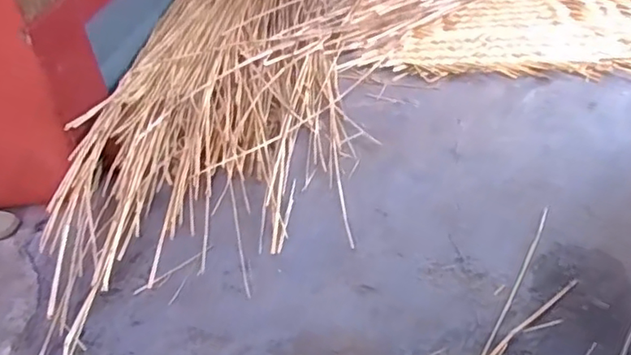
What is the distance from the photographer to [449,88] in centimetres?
176.9

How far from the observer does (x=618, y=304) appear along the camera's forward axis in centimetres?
112.1

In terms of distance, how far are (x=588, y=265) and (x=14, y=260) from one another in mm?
1332

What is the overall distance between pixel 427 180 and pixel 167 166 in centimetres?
66.5

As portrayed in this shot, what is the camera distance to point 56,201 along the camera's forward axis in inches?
49.88

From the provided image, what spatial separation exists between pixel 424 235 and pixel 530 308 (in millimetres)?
284

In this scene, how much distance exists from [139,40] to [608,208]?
150.9cm

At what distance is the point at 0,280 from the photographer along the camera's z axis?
1.360 m

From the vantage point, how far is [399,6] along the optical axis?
2291mm

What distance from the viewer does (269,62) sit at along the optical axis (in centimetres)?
190.2

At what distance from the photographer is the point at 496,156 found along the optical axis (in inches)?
58.65

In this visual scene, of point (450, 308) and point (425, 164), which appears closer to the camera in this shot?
point (450, 308)

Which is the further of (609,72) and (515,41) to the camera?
(515,41)

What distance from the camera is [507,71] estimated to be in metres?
1.811

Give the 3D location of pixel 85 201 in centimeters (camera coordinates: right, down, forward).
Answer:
(-53.5, 5.7, 134.1)

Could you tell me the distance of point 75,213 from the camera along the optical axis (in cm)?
130.3

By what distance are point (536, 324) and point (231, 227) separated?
0.703 metres

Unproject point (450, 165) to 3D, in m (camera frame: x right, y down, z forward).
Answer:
(0.346, -0.028, 1.479)

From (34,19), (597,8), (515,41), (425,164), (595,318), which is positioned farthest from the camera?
(597,8)

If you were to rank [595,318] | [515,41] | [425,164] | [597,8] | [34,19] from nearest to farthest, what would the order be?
1. [595,318]
2. [34,19]
3. [425,164]
4. [515,41]
5. [597,8]

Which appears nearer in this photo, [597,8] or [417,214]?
[417,214]

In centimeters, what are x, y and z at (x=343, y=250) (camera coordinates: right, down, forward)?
(6.4, 16.6, 128.4)

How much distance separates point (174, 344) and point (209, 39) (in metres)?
1.202
